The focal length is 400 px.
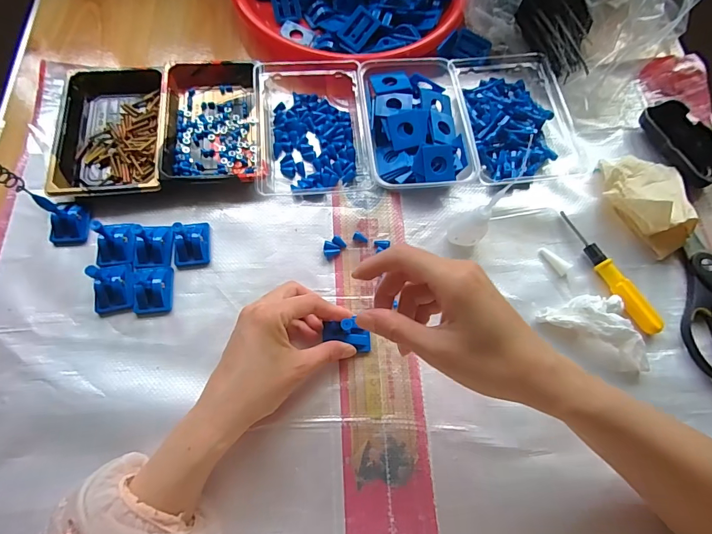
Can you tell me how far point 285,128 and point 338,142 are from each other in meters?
0.063

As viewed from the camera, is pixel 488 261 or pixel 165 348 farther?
pixel 488 261

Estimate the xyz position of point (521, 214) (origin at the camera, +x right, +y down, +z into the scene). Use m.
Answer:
(0.181, -0.057, 0.440)

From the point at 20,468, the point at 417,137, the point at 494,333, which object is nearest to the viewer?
the point at 494,333

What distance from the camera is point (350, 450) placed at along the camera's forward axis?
345 millimetres

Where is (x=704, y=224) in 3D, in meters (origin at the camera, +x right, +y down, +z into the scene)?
(0.389, -0.047, 0.448)

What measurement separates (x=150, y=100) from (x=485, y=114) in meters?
0.388

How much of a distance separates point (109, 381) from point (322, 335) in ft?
0.627

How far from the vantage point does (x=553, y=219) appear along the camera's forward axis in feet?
1.419

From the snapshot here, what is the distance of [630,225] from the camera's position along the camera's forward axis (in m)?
0.433

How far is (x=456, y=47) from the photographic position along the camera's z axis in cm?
50.3

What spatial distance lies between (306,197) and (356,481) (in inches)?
11.00

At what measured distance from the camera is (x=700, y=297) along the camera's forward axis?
0.404m

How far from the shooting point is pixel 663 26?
45.8cm

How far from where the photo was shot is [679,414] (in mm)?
375

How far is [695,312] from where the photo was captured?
0.397m

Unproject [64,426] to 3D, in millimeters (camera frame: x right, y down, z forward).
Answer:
(-244, 134, 336)

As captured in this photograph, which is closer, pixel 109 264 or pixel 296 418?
pixel 296 418

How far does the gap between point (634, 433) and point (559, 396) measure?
0.058m

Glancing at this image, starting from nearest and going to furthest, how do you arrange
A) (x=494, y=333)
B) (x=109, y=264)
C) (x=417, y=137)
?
(x=494, y=333) < (x=109, y=264) < (x=417, y=137)

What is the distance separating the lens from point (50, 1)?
0.520 m

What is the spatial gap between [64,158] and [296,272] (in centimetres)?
27.9
